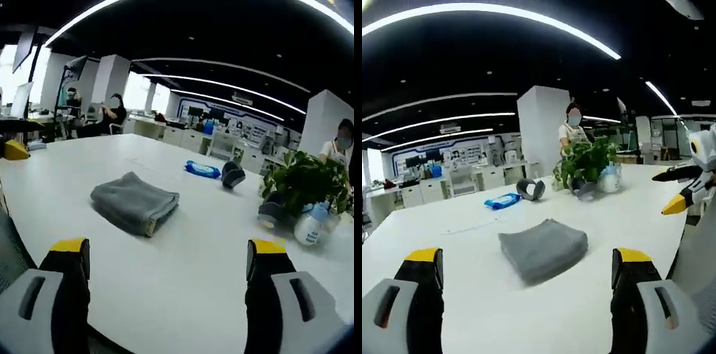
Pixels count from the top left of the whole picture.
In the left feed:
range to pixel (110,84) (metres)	3.59
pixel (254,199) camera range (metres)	0.63
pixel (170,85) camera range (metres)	5.73
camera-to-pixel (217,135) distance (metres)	2.80
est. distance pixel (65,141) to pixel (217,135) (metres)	2.55
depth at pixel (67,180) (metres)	0.41
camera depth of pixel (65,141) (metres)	0.77
